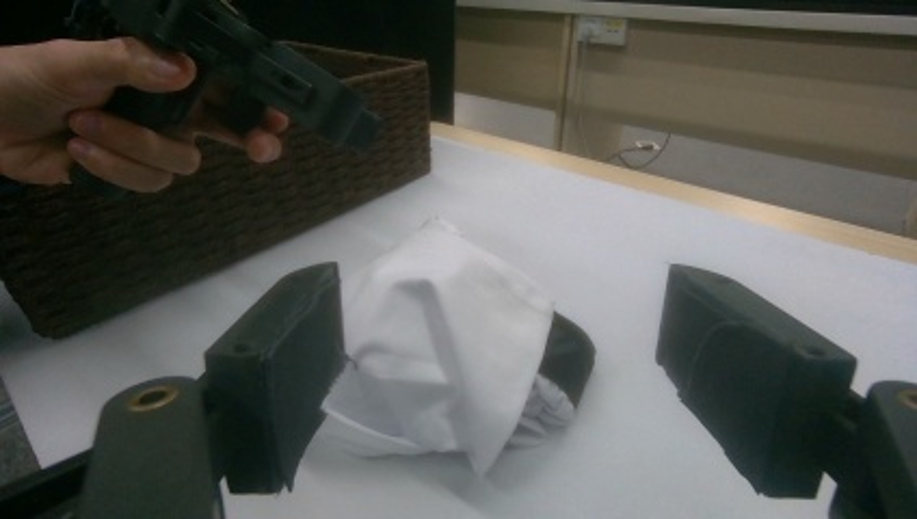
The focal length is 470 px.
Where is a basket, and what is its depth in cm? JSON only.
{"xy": [100, 254], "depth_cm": 32.3}
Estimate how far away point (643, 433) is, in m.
0.253
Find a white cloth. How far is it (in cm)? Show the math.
Position in the image: (446, 314)
Edge pixels: (442, 451), (472, 246)
Apparent size = sqrt((472 - 442)**2 + (451 - 246)**2) = 207 px
Physical size ~ 10.0 cm
Depth = focal length * physical size / apparent size = 470 * 10.0 / 207 = 22.7 cm
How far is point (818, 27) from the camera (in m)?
1.277
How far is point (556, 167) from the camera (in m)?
0.610
